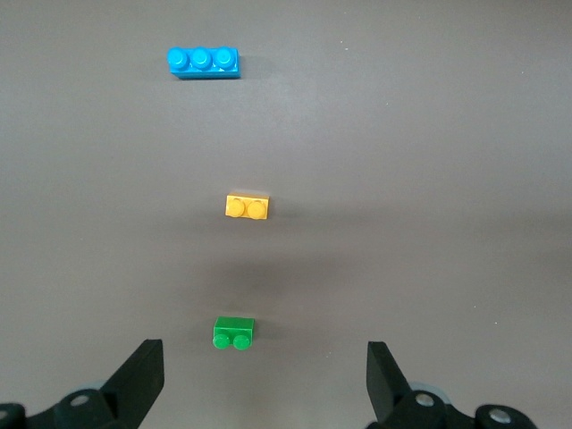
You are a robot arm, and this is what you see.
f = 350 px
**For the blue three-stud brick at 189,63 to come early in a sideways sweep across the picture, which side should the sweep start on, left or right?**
left

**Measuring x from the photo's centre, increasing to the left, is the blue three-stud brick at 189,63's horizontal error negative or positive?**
positive

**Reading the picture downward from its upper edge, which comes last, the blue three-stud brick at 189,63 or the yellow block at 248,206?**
the yellow block

